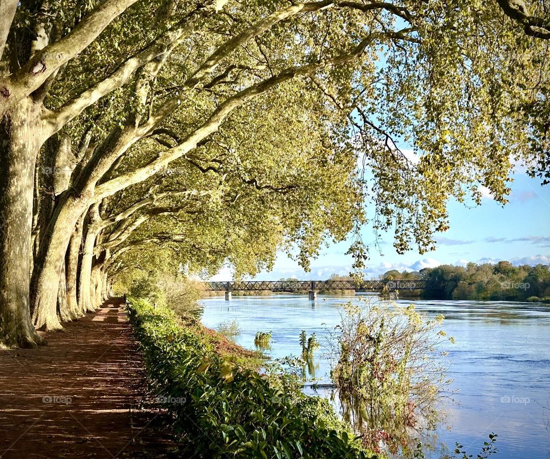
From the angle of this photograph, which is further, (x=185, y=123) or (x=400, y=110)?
(x=185, y=123)

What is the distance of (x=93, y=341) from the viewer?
15844 millimetres

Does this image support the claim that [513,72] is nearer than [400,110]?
Yes

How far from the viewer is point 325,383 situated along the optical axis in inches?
684

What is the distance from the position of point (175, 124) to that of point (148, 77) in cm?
701

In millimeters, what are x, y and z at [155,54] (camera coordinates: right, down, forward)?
(-2462, -3608, 11859)

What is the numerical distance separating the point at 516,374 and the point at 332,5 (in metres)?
15.2

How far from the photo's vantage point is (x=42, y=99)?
12.4 m

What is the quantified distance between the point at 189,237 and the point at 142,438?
95.8ft

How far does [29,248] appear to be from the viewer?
1277 cm

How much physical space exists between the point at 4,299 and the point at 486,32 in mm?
11194

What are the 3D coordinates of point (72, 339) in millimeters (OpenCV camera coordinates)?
(-5649, 3060, 16047)

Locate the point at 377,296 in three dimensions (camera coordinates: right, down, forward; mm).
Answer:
(2941, 1925, 16453)

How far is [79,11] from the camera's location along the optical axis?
1127 centimetres

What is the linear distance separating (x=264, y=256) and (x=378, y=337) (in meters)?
18.4

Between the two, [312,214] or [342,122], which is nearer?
[342,122]

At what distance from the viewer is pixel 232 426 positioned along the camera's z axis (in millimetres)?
4109

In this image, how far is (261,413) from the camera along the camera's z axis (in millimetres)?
4391

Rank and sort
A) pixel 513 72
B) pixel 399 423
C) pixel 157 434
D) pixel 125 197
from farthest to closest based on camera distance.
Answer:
pixel 125 197
pixel 399 423
pixel 513 72
pixel 157 434

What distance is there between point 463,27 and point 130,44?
745 cm

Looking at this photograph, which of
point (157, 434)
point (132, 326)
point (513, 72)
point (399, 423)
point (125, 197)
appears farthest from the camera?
point (125, 197)

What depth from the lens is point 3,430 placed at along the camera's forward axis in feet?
21.4

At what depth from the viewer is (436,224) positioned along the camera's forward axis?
47.4ft
